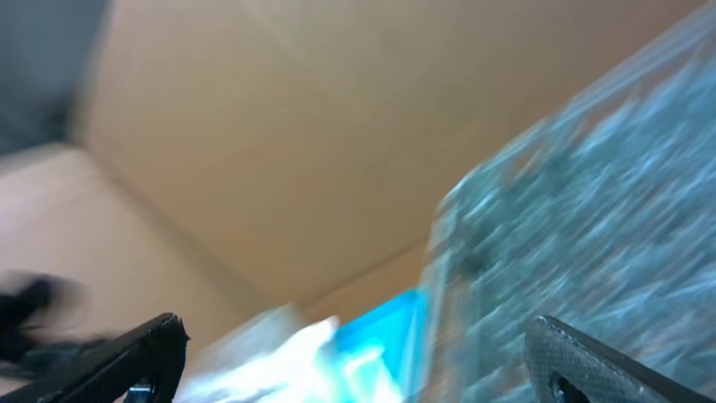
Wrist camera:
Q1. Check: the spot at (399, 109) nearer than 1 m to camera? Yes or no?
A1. yes

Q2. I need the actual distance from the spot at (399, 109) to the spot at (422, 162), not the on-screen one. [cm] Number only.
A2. 10

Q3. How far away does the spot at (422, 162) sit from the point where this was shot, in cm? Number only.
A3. 64

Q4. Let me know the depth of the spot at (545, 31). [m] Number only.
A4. 0.48

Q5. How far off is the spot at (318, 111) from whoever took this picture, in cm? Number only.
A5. 65

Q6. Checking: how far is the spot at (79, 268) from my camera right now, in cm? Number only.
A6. 85

